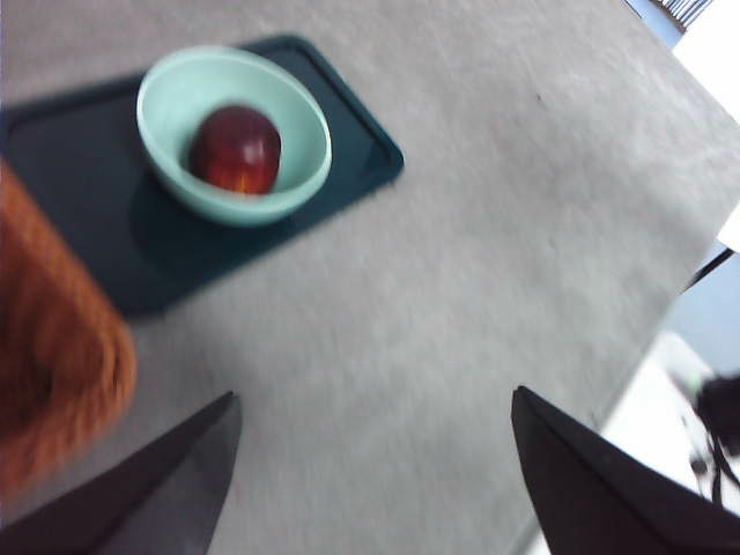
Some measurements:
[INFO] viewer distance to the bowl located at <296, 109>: 14.9 inches
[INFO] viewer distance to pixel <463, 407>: 14.9 inches
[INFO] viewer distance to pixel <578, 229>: 20.7 inches
